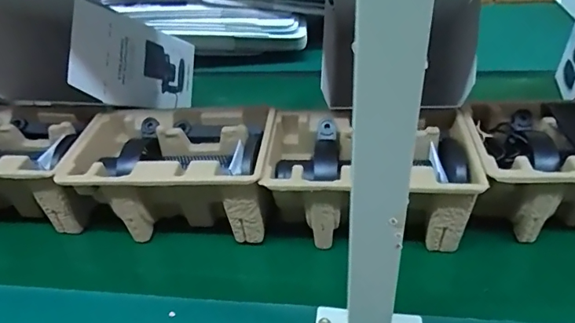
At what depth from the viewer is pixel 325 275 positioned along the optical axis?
52.1 centimetres

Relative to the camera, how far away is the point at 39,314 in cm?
46.8

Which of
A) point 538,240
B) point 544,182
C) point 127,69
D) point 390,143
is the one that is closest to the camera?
point 390,143

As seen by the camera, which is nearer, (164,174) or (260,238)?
(164,174)

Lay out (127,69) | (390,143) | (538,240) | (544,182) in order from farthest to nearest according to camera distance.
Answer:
(127,69), (538,240), (544,182), (390,143)

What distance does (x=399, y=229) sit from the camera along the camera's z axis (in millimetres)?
323

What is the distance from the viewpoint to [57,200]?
1.740 ft

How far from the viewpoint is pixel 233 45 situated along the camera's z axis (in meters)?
0.888

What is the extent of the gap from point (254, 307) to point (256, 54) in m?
0.566

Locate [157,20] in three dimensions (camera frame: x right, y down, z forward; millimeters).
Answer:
(-250, -271, 881)

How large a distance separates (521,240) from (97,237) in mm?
503

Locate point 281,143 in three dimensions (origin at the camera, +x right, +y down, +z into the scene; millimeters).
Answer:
(-7, -23, 571)

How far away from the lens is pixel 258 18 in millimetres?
897

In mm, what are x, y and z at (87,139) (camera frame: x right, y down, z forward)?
(-238, -27, 547)

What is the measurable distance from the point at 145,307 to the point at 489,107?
1.461 ft

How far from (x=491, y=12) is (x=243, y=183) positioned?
775 mm

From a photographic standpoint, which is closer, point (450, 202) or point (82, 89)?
point (450, 202)

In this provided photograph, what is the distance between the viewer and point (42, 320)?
0.464 m

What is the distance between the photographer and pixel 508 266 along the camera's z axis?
521 mm

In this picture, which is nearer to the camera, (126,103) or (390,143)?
(390,143)

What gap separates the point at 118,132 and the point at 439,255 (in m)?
0.420

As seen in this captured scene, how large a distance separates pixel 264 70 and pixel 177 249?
45.6cm

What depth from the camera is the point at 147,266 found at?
0.558 metres
